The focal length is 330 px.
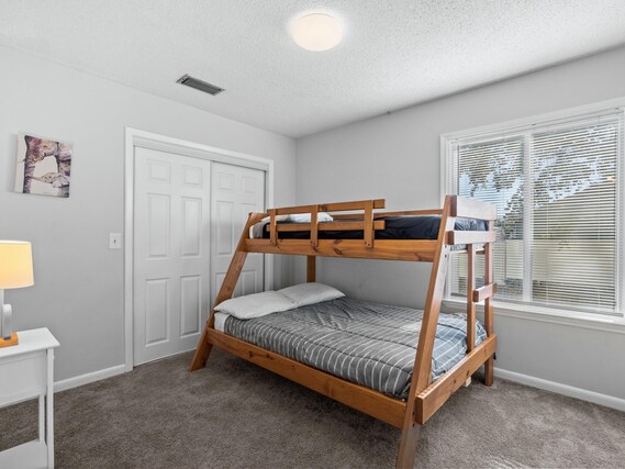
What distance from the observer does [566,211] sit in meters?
2.35

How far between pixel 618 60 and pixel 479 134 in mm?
901

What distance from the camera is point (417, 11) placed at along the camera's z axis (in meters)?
1.79

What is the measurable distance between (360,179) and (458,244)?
5.98 ft

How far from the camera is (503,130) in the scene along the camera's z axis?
2.58 meters

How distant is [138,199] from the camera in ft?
9.39

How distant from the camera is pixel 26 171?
7.42ft

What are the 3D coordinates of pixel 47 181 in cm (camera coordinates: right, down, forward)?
(-186, -37, 235)

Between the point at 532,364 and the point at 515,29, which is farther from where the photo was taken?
the point at 532,364

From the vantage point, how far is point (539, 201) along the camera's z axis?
246 centimetres

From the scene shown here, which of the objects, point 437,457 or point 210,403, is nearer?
point 437,457

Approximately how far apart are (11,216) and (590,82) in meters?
4.00

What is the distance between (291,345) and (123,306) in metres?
1.56

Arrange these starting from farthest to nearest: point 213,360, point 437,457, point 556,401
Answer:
point 213,360, point 556,401, point 437,457

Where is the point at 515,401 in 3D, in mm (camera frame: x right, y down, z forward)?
(1383, 1136, 2223)

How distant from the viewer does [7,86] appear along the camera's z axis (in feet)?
7.25

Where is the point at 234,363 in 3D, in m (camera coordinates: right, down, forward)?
(-0.68, 1.13, 2.91)

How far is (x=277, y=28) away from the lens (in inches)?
76.8

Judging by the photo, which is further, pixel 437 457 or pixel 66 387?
pixel 66 387

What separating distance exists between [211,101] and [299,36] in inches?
53.7

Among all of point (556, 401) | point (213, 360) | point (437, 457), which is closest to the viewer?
point (437, 457)

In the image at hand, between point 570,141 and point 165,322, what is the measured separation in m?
3.63

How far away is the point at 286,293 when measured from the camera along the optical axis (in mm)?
3167
